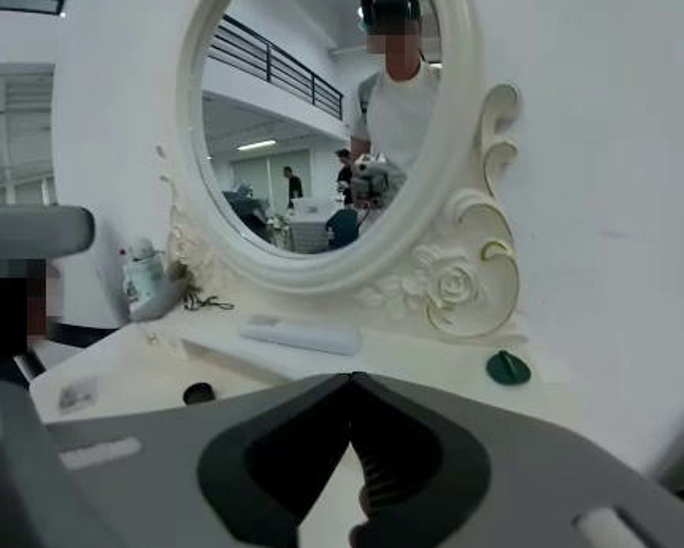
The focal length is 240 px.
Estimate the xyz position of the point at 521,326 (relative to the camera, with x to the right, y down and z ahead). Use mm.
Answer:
(240, 74, 273)

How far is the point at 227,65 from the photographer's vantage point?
2651 mm

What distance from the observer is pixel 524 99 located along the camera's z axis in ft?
0.626

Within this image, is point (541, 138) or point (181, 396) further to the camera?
point (181, 396)

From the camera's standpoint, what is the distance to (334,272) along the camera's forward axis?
0.334 metres

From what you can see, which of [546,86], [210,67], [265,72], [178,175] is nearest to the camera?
[546,86]

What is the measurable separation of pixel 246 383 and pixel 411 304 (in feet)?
1.000

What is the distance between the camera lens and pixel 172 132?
1.216 feet

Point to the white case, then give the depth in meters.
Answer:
[299,332], 0.335 meters

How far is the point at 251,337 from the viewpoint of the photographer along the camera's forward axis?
354mm

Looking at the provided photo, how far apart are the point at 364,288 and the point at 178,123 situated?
47.0cm

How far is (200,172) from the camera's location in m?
0.413

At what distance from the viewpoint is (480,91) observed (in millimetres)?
189

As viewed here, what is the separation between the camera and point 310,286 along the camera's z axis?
0.361 metres

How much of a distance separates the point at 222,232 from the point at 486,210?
41.5 cm

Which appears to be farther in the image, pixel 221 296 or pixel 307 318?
pixel 221 296

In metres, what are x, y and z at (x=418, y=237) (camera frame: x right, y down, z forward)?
(0.092, -0.044, 0.278)

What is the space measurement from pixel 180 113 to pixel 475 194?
20.97 inches
